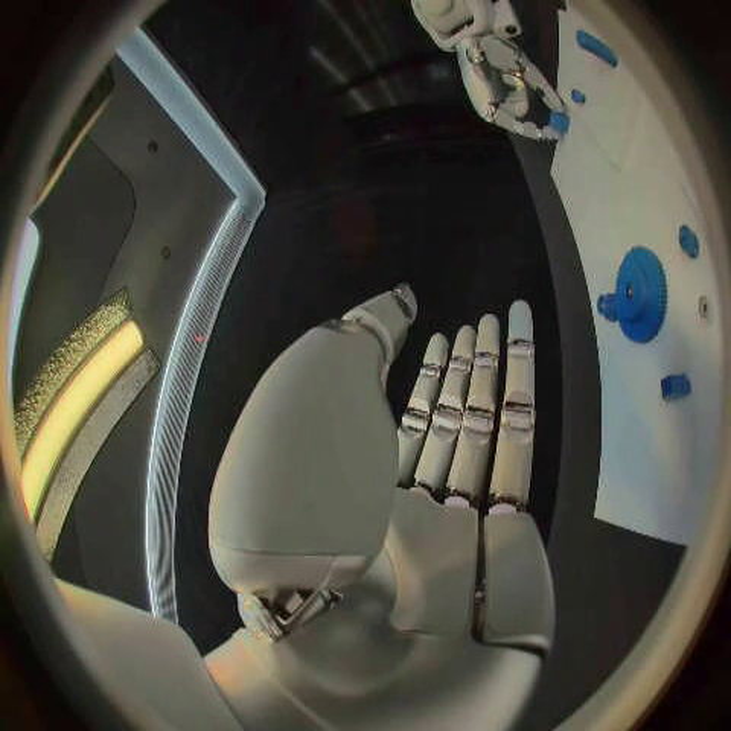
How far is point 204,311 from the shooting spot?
1013 millimetres

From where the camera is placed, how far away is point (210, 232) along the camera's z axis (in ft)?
3.261

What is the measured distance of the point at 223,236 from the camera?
103.9cm

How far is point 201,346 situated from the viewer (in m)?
1.015

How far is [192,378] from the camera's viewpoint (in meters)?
0.982

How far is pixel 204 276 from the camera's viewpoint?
0.990 metres
